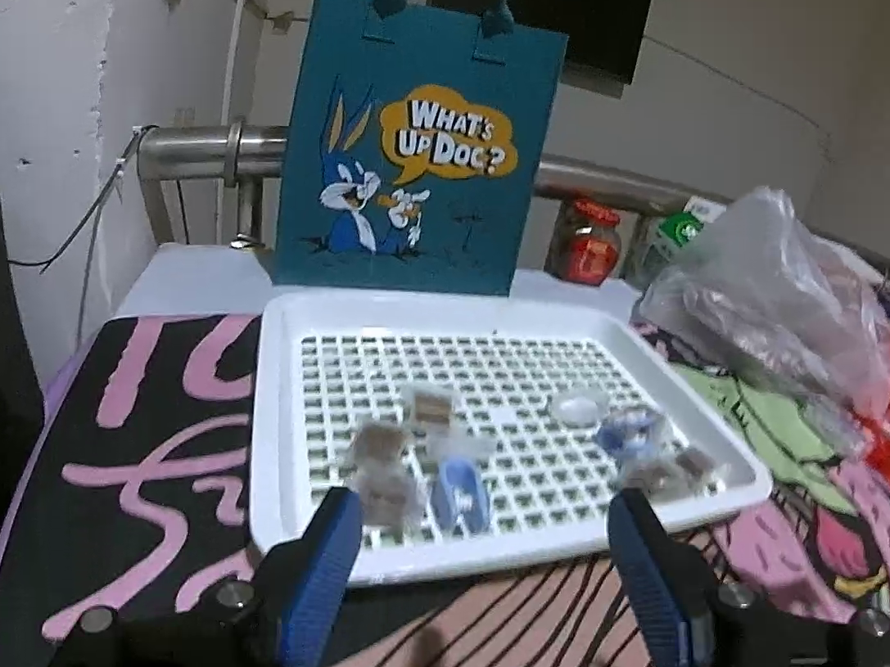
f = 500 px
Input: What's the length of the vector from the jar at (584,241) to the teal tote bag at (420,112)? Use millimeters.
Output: about 267 millimetres
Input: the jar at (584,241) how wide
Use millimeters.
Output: about 90 millimetres
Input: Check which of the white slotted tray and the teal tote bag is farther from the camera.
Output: the teal tote bag
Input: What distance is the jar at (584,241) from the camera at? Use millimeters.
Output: about 613 millimetres
